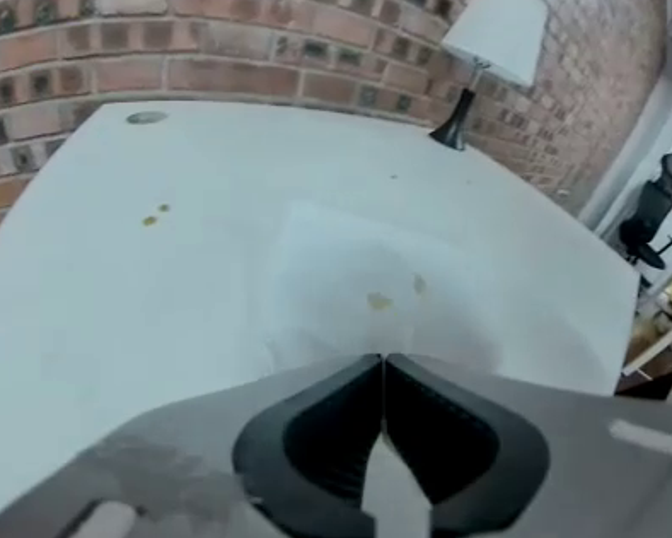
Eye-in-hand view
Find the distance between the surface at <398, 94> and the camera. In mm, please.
Maybe 493 mm.
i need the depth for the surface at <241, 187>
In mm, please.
The surface at <241, 187> sits about 223 mm away.
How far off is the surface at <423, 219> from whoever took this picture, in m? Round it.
I'd estimate 0.25 m.
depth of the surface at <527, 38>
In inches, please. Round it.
The depth is 11 in.
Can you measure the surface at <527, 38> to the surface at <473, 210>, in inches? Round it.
15 in
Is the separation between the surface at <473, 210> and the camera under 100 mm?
No
